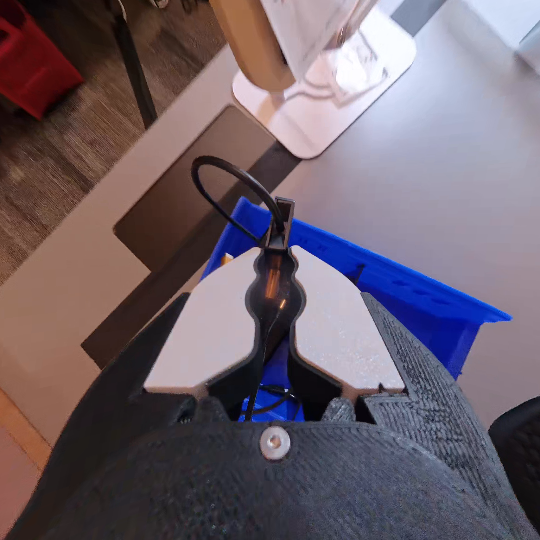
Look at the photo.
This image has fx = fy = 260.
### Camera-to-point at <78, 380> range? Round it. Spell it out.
Thirty-seven centimetres.

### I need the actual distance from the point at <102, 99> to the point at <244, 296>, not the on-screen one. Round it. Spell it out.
One hundred fifty-nine centimetres.

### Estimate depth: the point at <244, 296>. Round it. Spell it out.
Nine centimetres.

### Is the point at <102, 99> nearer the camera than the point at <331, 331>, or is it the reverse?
The point at <331, 331>.

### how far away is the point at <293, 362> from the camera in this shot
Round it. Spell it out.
Seven centimetres.

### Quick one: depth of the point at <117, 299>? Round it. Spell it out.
Thirty-seven centimetres.

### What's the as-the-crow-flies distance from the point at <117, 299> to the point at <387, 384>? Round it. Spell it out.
Thirty-nine centimetres.

